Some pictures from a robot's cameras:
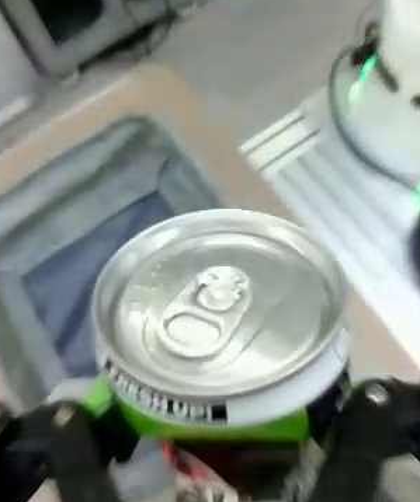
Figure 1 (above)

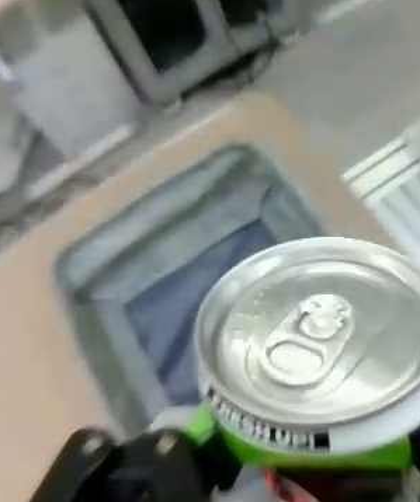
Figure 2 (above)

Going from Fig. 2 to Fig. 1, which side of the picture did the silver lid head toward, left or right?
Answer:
left
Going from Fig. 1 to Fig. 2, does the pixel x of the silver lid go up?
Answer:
yes
